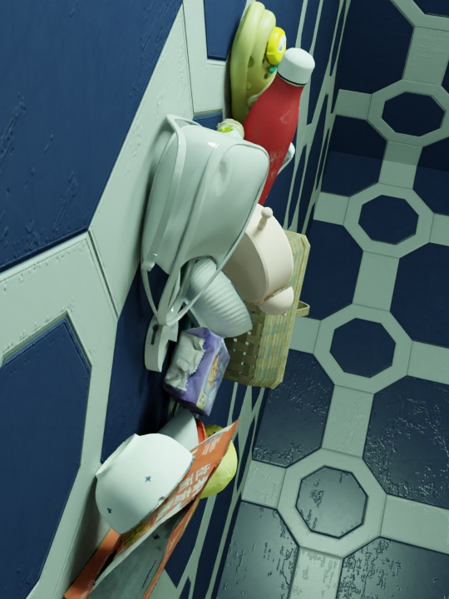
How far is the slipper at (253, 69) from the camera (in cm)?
105.2
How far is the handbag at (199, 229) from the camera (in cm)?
82.8
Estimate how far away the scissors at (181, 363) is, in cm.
108.7
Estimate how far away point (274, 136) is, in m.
1.010
